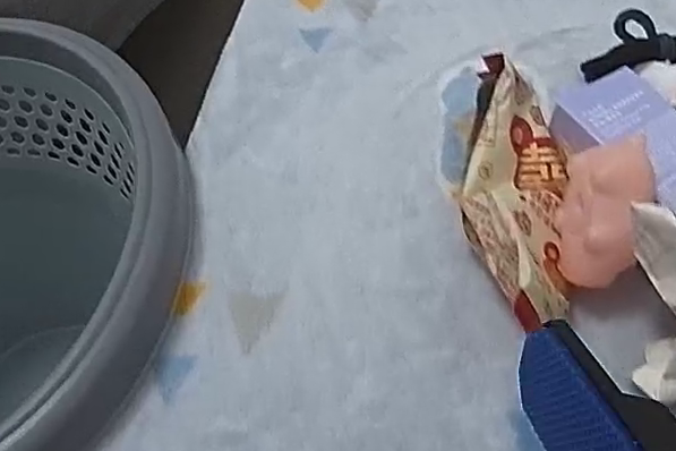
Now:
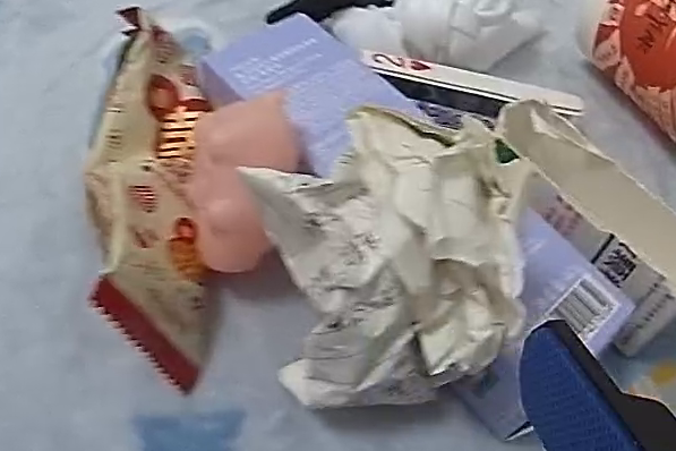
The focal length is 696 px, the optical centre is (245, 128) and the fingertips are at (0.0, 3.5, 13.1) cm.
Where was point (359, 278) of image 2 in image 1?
out of view
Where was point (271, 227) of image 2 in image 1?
[644, 251]
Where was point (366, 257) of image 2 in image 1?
out of view
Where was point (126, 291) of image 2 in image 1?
[533, 303]
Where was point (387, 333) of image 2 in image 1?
out of view
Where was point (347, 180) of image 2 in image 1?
out of view
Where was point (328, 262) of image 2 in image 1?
out of view
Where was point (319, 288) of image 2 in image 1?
out of view
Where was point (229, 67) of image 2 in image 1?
[581, 112]
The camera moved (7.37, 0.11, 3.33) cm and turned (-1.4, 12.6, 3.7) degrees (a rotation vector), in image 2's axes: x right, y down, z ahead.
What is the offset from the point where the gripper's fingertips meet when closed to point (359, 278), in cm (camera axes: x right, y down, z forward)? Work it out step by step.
Same point in image 1: out of view, so can't triangulate
Estimated depth ~ 14.9 cm
Right of the camera = (x - centre x) * depth / focal length = (359 - 245) * 14.9 / 696 = 2.4 cm
Down from the camera = (y - centre y) * depth / focal length = (278 - 128) * 14.9 / 696 = 3.2 cm
From the fingertips = (right, down, depth) - fingertips = (2.4, 3.2, 14.9) - (0.0, 3.5, 13.1) = (2.4, -0.3, 1.8) cm
Between the fingers? no
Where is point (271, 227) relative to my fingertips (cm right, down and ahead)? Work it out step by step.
Same point in image 1: (644, 251)
Lens distortion: too large to triangulate
Estimated depth ~ 17.3 cm
Right of the camera = (x - centre x) * depth / focal length = (271 - 245) * 17.3 / 696 = 0.6 cm
Down from the camera = (y - centre y) * depth / focal length = (227 - 128) * 17.3 / 696 = 2.5 cm
From the fingertips = (right, down, depth) - fingertips = (0.6, 2.5, 17.3) - (0.0, 3.5, 13.1) = (0.6, -1.0, 4.2) cm
Between the fingers? no
